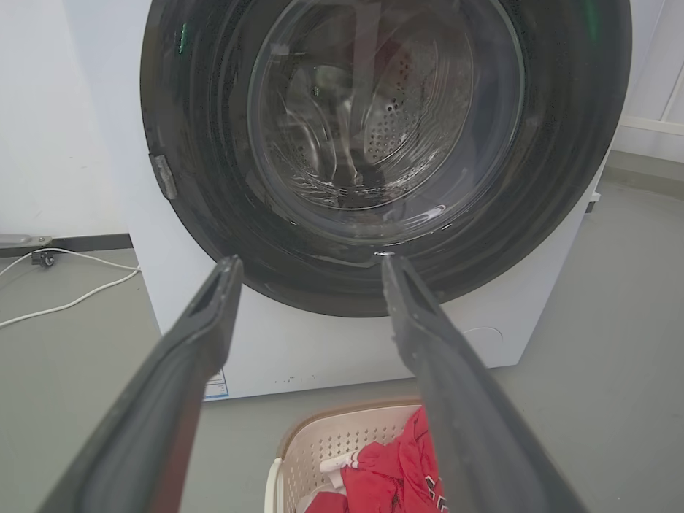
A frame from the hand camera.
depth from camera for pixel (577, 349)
77.5 cm.

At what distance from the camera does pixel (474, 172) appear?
46.1 cm.

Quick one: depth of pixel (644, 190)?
147.2 cm.

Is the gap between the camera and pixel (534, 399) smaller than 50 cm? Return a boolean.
False

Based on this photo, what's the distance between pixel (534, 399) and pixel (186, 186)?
68.9 cm.

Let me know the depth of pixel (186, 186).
36.2 cm.

